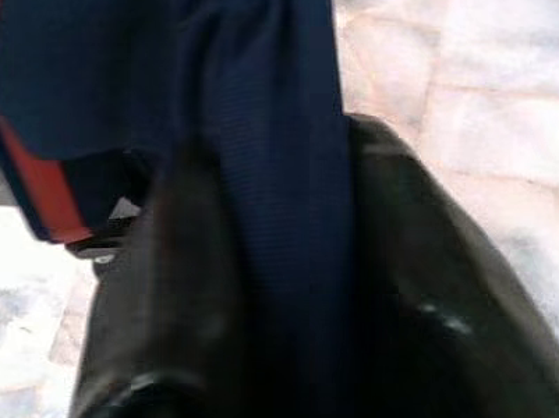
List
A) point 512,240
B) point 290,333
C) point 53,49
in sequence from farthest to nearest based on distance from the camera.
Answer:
point 512,240 > point 53,49 > point 290,333

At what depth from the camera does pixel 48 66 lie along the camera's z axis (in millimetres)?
98

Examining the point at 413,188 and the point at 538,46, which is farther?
the point at 538,46

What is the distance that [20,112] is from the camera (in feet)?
0.35

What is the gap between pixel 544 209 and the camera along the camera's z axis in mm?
785

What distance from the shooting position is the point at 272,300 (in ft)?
0.21

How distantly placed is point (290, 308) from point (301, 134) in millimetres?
20

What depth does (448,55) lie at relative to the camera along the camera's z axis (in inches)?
33.59

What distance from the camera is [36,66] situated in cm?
9.8

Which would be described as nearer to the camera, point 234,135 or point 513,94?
point 234,135

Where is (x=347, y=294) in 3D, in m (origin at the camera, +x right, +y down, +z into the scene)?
(0.007, 0.009, 0.064)

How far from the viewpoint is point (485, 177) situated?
804 millimetres

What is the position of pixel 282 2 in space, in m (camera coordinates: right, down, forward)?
(0.000, -0.026, 0.069)

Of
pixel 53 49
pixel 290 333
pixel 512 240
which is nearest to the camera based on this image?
pixel 290 333

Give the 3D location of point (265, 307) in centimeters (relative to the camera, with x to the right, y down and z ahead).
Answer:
(-0.2, 1.1, 6.4)

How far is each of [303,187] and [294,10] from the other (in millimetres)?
22

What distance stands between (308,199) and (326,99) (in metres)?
0.01

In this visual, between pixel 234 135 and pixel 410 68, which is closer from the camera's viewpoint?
pixel 234 135

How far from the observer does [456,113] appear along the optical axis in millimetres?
831

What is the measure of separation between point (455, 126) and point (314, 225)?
0.81 meters

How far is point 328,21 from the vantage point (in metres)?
0.07

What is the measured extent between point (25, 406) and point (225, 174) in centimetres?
86.9

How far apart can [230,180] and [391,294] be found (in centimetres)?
2.3
